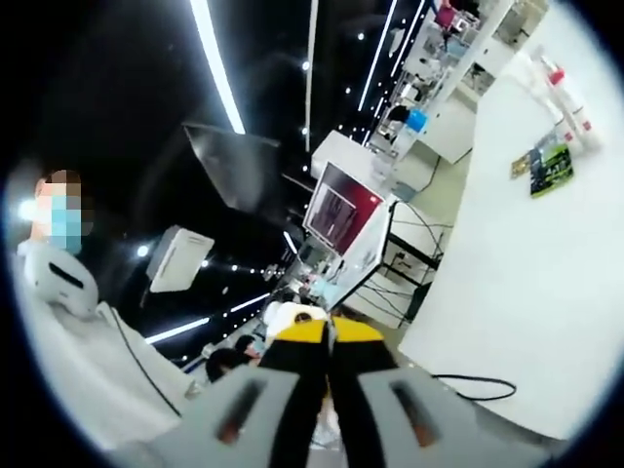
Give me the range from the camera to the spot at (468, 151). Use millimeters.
Estimated at 2230 millimeters.
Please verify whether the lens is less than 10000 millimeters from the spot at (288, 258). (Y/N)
Y
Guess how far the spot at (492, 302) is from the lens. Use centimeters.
Somewhere near 23.1 centimeters.
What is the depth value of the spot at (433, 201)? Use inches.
Around 110.7 inches.
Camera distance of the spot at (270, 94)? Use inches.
That's 96.9 inches.
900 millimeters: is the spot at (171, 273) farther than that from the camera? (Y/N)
Y
